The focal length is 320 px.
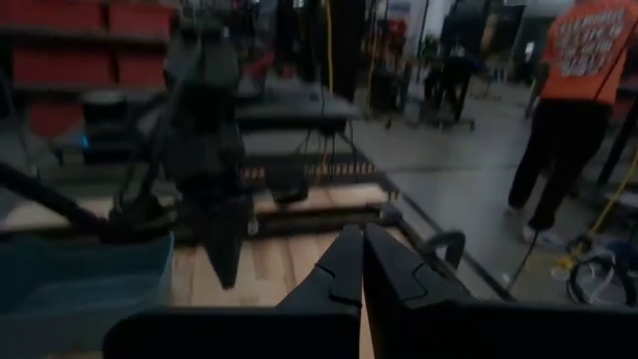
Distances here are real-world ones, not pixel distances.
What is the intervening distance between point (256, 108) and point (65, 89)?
78.60 inches

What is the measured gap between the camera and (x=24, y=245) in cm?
41.3

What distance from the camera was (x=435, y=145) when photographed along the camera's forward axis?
151.99 inches

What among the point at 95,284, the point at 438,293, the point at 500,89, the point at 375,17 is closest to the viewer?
the point at 438,293

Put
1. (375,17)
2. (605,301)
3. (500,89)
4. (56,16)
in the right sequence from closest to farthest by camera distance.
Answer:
(605,301), (56,16), (375,17), (500,89)

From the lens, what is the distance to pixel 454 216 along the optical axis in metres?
2.406

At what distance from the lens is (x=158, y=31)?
83.97 inches

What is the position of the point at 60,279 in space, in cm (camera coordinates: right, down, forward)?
(-36.7, 13.7, 45.1)

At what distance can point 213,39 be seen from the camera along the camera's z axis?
0.967 feet

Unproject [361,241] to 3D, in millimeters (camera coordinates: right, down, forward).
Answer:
(11, 17, 89)

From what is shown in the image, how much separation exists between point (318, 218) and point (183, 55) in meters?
0.428

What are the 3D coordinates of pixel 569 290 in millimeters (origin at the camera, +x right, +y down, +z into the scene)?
(1345, 593, 1753)

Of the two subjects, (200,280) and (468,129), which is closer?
(200,280)

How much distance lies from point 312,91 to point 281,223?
0.598 meters

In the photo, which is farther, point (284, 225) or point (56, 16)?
point (56, 16)

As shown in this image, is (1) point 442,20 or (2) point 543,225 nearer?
(2) point 543,225

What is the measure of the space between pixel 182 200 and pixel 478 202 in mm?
2729

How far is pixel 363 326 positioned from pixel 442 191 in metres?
2.525

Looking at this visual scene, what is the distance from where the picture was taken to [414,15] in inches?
177.87

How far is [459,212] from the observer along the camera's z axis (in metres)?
2.461

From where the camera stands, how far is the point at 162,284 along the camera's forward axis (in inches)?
15.22

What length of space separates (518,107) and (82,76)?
5.801m

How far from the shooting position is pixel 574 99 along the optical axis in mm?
1897
